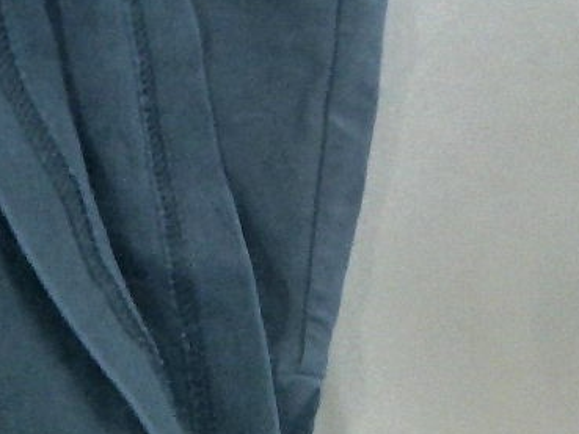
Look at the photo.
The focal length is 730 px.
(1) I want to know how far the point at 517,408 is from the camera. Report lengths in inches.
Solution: 8.7
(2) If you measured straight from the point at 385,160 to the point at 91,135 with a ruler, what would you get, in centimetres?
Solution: 8.5
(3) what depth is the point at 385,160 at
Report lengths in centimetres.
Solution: 21.8
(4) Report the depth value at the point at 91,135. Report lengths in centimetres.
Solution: 19.2
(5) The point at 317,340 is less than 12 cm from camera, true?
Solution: No.
